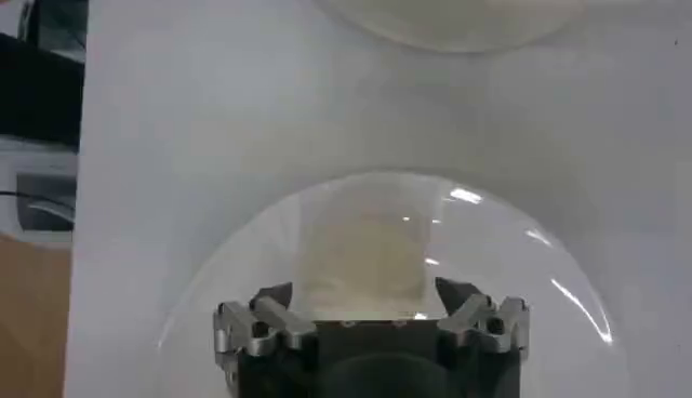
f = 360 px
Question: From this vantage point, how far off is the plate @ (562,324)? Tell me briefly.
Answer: Close to 250 mm.

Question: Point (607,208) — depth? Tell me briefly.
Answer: About 270 mm.

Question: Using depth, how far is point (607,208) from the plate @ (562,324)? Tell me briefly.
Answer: Estimated: 96 mm.

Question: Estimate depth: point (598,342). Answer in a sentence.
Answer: That's 250 mm.

